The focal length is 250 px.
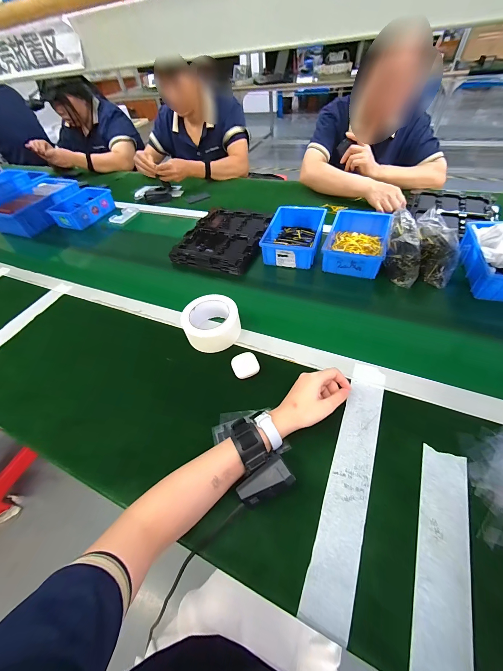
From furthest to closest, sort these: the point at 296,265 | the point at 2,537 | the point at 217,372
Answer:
the point at 2,537
the point at 296,265
the point at 217,372

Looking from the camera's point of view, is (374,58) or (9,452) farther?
(9,452)

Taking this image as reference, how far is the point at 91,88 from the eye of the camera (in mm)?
1301

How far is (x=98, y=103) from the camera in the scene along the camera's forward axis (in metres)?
1.34

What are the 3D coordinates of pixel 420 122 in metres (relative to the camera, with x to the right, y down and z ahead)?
(0.555, -0.701, 0.831)

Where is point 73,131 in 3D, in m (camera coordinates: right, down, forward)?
(-1.005, -1.150, 1.425)

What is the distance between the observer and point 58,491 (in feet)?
3.67

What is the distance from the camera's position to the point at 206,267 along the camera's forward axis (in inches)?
26.87

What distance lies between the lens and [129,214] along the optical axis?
97.2cm

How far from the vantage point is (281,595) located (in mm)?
281

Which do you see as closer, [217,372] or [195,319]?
[217,372]

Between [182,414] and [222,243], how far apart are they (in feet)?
1.63

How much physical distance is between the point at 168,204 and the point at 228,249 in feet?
1.64

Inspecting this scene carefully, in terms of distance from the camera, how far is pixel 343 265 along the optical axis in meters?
0.59

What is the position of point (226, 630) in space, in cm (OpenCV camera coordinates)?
(-3.6, 42.1, 36.1)

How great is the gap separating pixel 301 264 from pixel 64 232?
935 millimetres

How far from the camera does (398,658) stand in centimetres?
25.0

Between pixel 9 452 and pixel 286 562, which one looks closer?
pixel 286 562

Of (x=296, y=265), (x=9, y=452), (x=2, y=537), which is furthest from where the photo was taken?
(x=9, y=452)

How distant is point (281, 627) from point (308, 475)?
0.25 meters

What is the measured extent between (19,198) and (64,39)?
1.00 metres

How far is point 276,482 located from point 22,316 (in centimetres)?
71.8

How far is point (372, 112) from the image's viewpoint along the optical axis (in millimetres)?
841
